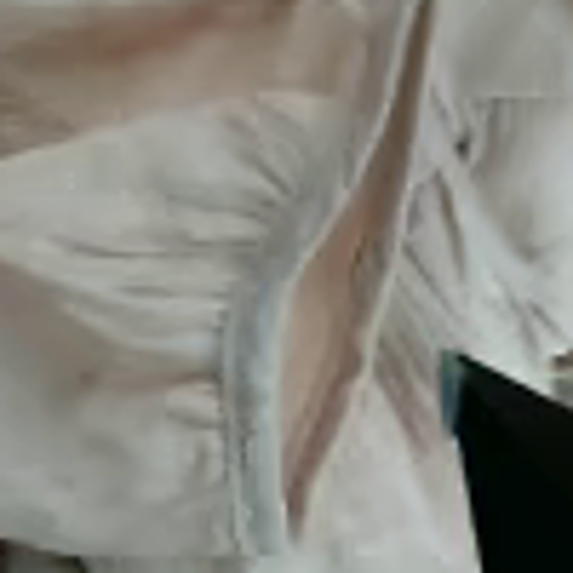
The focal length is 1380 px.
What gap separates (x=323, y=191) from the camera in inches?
10.44

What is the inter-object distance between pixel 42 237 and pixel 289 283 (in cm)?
5.4

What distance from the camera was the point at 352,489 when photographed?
0.30 metres

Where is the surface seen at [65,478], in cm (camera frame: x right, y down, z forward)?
(-3.9, 3.4, 24.4)

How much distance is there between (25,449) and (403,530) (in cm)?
10.2

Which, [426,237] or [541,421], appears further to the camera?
[426,237]

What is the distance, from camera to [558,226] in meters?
0.34

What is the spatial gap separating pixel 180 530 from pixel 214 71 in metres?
0.09

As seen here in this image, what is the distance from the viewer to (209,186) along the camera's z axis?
0.835ft

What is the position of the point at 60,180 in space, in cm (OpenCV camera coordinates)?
(-4.0, -1.9, 24.2)

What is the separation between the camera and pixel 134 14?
0.817 ft

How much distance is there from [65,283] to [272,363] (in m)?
0.05

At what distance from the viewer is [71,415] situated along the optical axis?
0.24 meters

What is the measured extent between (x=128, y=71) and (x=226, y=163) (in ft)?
0.08

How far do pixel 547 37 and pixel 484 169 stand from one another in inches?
1.34

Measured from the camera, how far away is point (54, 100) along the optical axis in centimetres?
24.4

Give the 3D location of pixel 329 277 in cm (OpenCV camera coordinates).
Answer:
(0.9, -0.2, 28.2)

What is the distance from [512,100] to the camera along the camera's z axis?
1.060ft

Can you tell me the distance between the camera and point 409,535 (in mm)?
311
